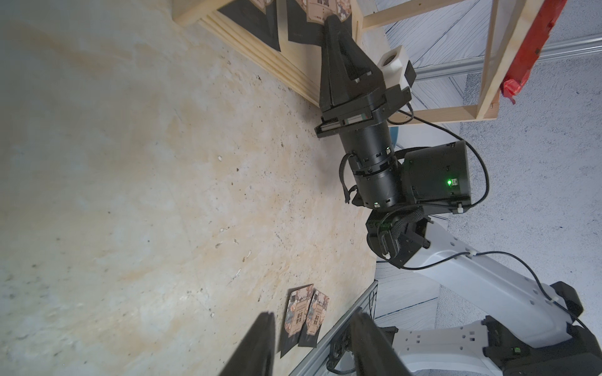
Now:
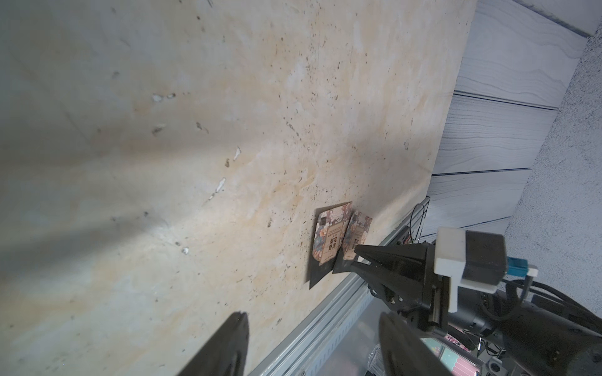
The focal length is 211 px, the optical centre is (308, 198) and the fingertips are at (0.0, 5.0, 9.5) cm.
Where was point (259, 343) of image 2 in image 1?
out of view
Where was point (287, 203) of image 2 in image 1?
[271, 284]
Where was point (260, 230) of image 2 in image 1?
[253, 303]
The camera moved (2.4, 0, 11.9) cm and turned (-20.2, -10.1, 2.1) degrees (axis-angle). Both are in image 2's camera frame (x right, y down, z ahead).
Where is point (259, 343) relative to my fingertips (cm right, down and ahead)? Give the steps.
Same point in image 1: out of view, so can't triangulate
Estimated depth: about 21.2 cm
Right of the camera: about -4.9 cm
Down from the camera: about 13.6 cm
From the fingertips = (right, down, depth) - fingertips = (-4.9, 13.6, 21.2) - (0.0, 5.0, 9.5) = (-4.9, 8.6, 11.7) cm
If I closed now, would that point be between the fingertips? no
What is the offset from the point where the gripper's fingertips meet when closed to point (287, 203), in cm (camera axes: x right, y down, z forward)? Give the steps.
Same point in image 1: (271, 284)
Lens distortion: small
Without the rotation = (271, 284) rotated by (20.2, 10.1, -2.1) degrees = (312, 205)
Shift in x = 312 - 287 = 25 px
Pixels from centre = 312 - 308 = 4 px
Depth = (focal length * move right - pixels from centre * move ahead) / shift = (211 * 2.4 - 4 * 11.9) / 25 = (506.4 - 47.6) / 25 = 458.8 / 25 = 18.4 cm
Right of the camera = (x - centre x) * depth / focal length = (287 - 308) * 18.4 / 211 = -1.8 cm
Down from the camera = (y - centre y) * depth / focal length = (203 - 198) * 18.4 / 211 = 0.4 cm
From the fingertips = (right, down, depth) - fingertips = (-1.8, 0.4, 18.4) - (0.0, 5.0, 9.5) = (-1.8, -4.6, 8.9) cm
If I closed now, would that point be between the fingertips? no
